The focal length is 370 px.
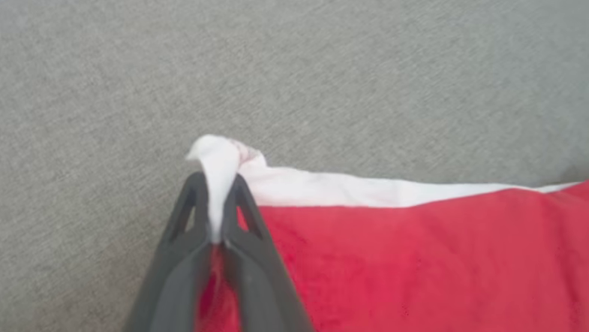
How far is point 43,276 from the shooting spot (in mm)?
132

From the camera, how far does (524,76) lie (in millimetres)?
248

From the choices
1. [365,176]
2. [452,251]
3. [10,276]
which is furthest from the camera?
[365,176]

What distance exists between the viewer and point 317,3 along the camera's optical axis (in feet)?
0.731

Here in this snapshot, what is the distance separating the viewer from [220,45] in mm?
193

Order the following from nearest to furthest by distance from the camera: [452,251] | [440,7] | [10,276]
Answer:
[10,276]
[452,251]
[440,7]

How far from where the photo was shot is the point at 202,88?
180 mm

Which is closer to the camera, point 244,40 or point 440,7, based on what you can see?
point 244,40

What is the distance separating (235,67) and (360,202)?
0.298ft

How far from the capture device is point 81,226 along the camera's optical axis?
5.59 inches

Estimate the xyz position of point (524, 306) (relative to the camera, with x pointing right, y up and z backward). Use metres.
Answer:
(0.085, -0.052, -0.159)

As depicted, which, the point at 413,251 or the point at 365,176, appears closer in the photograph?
the point at 413,251

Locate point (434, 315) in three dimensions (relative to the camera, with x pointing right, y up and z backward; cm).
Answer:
(4.9, -5.4, -15.0)

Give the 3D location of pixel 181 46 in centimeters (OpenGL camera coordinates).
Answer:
(-6.0, 6.3, -18.7)

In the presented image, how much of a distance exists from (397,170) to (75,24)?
0.602 ft

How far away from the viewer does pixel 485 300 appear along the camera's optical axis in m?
0.156

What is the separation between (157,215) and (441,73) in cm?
17.7

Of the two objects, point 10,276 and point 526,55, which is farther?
point 526,55

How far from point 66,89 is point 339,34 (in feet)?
0.497

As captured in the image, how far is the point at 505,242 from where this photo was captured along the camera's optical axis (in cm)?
16.7

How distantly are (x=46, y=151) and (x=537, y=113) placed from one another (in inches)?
10.51

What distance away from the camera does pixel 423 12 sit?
244 millimetres

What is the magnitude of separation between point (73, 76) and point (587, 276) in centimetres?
23.7
